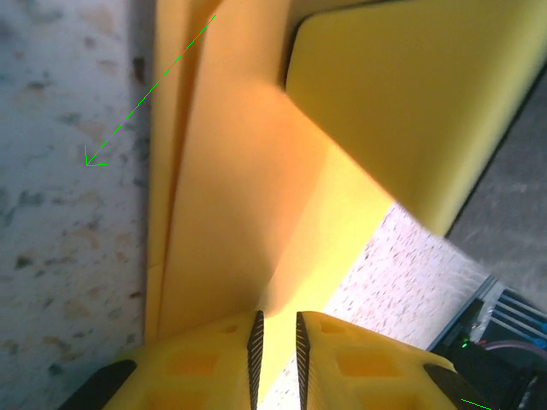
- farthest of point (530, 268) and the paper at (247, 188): paper at (247, 188)
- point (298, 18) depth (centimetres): 6.2
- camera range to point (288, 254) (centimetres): 9.2
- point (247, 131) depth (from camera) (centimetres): 6.5
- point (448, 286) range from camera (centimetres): 27.3
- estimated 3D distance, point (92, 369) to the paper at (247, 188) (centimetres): 4.6
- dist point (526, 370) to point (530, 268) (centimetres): 38.4
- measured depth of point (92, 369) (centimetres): 6.3
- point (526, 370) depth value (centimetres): 32.7
